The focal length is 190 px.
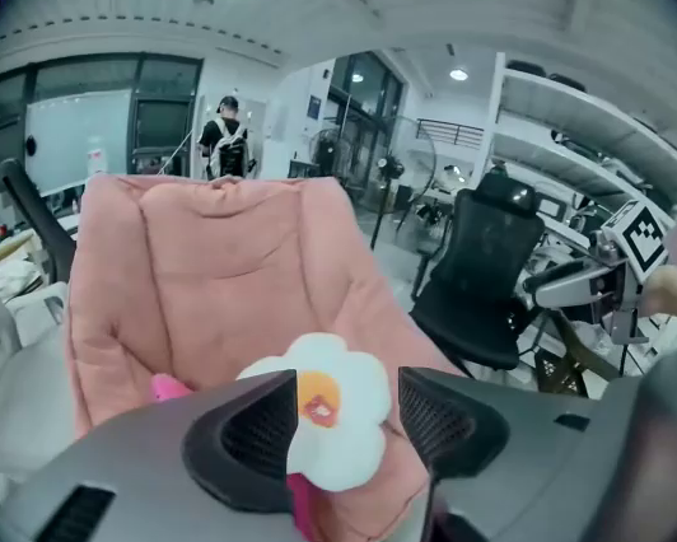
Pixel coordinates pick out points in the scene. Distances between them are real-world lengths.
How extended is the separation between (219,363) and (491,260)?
1.213 m

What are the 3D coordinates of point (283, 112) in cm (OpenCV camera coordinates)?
(-96.5, -270.9, 271.5)

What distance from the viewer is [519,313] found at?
1058 millimetres

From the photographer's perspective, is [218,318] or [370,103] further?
[370,103]

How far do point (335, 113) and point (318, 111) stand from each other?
37.67 inches

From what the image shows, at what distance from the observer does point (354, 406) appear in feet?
0.965

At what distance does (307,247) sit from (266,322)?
211 millimetres

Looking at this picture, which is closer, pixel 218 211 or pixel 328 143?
pixel 218 211

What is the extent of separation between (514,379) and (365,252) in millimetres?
1489

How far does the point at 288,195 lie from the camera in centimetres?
47.5

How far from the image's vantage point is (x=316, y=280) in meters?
0.478

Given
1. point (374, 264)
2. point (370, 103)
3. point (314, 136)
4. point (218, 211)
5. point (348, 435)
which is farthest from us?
point (370, 103)

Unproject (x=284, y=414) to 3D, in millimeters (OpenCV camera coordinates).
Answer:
(-27, 70, 79)

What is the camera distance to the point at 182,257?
0.334 metres

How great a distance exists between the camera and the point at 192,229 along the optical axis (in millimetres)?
341

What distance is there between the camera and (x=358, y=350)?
40.0 cm

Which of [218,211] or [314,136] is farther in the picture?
[314,136]

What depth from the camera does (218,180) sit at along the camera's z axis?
1.310ft

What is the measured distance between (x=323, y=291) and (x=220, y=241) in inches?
10.37

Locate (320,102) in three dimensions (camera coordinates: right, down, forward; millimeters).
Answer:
(-410, -3456, 3226)

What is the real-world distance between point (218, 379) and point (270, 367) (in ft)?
0.423

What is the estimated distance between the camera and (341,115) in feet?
13.357

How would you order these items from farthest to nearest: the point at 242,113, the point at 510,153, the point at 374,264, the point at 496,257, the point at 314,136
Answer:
the point at 314,136, the point at 242,113, the point at 510,153, the point at 496,257, the point at 374,264
